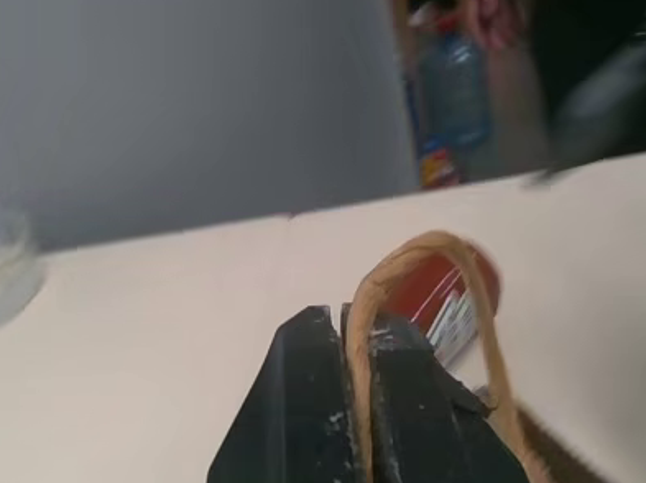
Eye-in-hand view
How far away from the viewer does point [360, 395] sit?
Its depth is about 7.2 centimeters.
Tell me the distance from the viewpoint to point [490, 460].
Approximately 6.3 centimeters.
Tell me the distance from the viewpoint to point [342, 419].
About 6.6 centimeters from the camera.
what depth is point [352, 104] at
Looks like 89.6 centimeters.
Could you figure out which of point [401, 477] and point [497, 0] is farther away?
Point [497, 0] is deeper.
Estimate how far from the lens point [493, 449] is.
The camera is 6.4 centimeters from point [493, 449].
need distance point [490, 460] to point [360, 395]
It comes to 1.6 centimeters.
